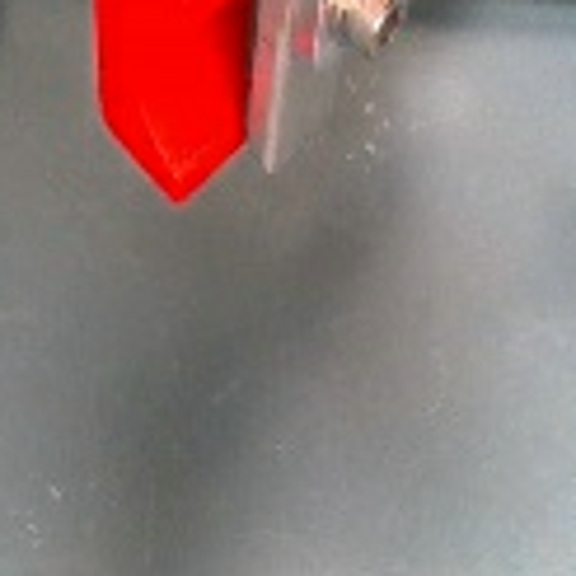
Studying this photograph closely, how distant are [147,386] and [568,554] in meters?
0.111

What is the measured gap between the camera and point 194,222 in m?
0.219

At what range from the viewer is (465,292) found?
0.223m

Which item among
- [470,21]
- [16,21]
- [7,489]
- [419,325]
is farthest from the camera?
[470,21]

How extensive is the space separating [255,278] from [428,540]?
0.070 m

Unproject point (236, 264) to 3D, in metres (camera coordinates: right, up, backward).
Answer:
(-0.015, 0.005, -0.216)

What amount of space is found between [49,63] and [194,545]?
128mm

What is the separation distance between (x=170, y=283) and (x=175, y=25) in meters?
0.096

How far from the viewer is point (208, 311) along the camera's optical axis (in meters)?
0.209

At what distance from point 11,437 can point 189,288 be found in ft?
0.191

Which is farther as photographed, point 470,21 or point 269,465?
point 470,21

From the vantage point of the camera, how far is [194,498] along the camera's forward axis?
0.617 ft

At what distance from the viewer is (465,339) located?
21.7 centimetres

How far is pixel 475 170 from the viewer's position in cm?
24.1

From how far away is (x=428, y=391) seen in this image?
21.0 cm

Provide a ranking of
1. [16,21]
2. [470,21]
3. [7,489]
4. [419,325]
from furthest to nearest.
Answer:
[470,21] → [16,21] → [419,325] → [7,489]

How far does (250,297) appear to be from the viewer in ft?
0.697

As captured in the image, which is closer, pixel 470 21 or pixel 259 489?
pixel 259 489

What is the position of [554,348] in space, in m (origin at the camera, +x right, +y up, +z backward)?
(0.074, -0.012, -0.220)

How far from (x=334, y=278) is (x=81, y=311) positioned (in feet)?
0.241

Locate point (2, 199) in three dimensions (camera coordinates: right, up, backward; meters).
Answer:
(-0.086, 0.020, -0.212)

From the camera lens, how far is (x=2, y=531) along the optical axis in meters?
0.177

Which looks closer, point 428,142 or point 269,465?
point 269,465
